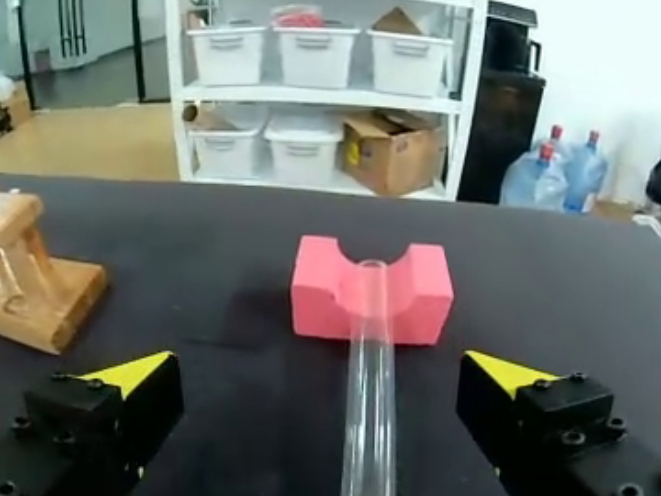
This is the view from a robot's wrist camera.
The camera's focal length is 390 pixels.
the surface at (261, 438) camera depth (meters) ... 0.16
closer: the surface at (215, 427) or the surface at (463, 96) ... surface at (215, 427)
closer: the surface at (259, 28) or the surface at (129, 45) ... surface at (259, 28)
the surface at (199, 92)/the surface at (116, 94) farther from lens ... surface at (116, 94)
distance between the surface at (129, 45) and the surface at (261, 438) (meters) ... 3.70
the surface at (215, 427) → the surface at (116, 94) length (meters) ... 3.79
